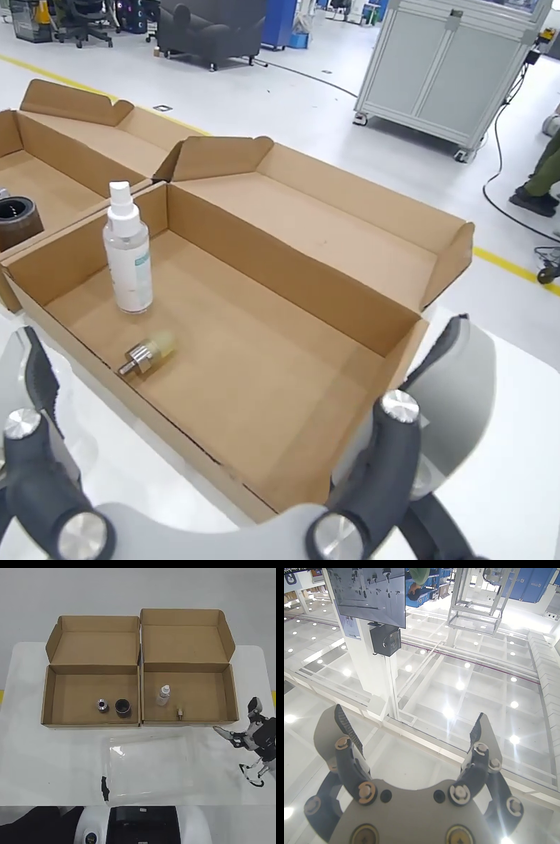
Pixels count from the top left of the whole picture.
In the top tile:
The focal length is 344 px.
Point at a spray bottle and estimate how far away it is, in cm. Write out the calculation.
Position in the image: (127, 255)
Endpoints: (105, 249), (148, 245)
Apparent size = sqrt((148 - 105)^2 + (249 - 245)^2) = 43 px
Physical size ≈ 3.8 cm
Distance = focal length * physical size / apparent size = 344 * 3.8 / 43 = 30.4 cm
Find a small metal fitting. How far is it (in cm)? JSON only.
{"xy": [148, 354], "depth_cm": 30.9}
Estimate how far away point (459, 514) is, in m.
0.259
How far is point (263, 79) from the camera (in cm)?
336.1
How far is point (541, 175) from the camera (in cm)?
201.3
